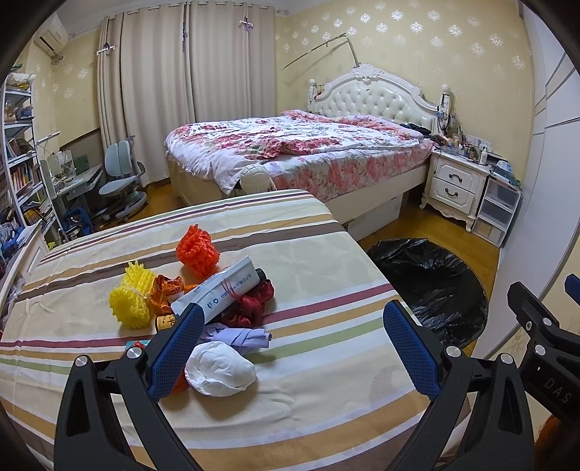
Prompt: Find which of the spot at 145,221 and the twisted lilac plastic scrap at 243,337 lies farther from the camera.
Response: The spot at 145,221.

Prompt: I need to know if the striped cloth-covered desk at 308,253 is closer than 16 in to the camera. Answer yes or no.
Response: Yes.

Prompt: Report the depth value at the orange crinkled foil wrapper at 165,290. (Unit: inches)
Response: 7.6 in.

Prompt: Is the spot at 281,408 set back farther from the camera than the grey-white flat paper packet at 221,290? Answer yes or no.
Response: No.

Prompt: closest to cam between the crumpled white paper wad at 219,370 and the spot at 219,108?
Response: The crumpled white paper wad at 219,370.

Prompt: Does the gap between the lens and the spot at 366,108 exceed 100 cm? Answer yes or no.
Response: Yes.

